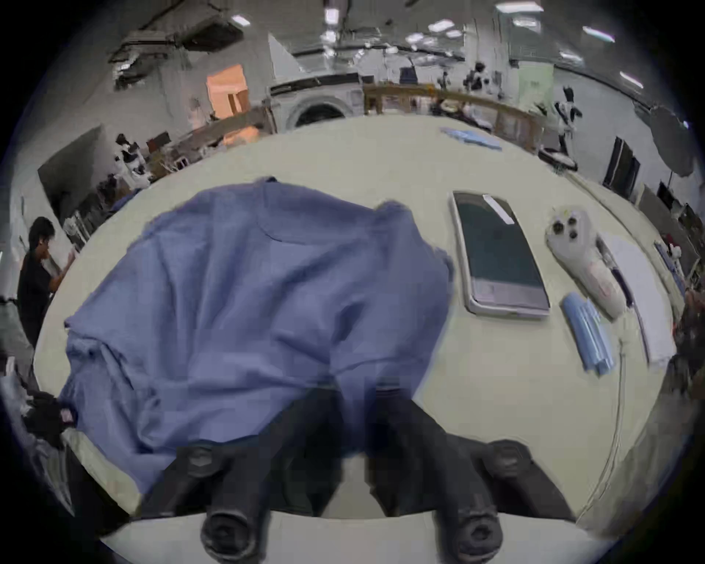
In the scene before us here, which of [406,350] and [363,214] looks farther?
[363,214]

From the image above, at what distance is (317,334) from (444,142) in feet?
1.692

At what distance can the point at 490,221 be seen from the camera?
17.9 centimetres

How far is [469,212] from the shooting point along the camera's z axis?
0.621 ft

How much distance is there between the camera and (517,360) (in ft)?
0.347

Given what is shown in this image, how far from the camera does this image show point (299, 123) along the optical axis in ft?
3.620

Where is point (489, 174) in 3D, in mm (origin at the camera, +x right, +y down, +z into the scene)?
(239, -188, 281)

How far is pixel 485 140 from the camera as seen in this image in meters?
0.428

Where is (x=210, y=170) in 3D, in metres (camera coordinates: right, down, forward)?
(-0.427, -0.335, 0.477)

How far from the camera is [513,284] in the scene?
134mm

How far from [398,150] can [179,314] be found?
45.3 cm

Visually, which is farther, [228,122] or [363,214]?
[228,122]

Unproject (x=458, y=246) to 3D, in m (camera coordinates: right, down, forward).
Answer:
(0.096, -0.032, 0.172)

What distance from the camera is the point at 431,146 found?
375 mm

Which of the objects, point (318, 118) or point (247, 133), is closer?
point (318, 118)

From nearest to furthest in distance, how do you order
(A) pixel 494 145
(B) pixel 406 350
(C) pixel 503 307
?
(C) pixel 503 307 → (B) pixel 406 350 → (A) pixel 494 145

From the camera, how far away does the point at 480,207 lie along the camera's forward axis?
0.634 feet

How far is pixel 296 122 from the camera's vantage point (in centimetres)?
108.9

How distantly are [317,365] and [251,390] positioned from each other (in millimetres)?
67

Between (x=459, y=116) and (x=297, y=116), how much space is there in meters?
3.608

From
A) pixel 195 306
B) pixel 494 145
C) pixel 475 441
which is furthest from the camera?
pixel 494 145

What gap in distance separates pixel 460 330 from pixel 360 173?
0.260 m

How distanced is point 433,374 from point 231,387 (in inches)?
6.77
